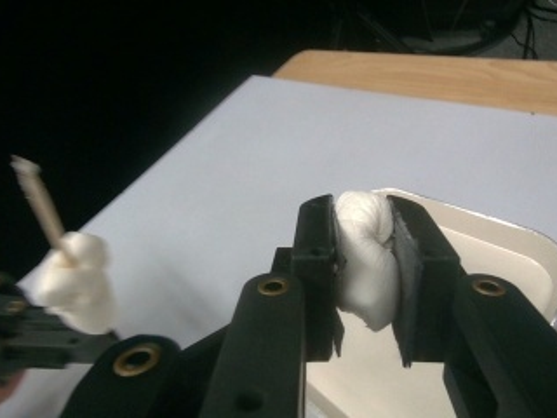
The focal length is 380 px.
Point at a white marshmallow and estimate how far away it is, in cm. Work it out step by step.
Location: (369, 272)
Edges: (344, 261), (393, 260)
Span in the image = √((393 - 344)² + (261 - 260)²) = 49 px
True span ≈ 1.2 cm
Depth = focal length · true span / span in the image = 380 · 1.2 / 49 = 9.3 cm
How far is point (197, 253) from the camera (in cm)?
35.1
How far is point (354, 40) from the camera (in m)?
1.445
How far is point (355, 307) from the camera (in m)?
0.087
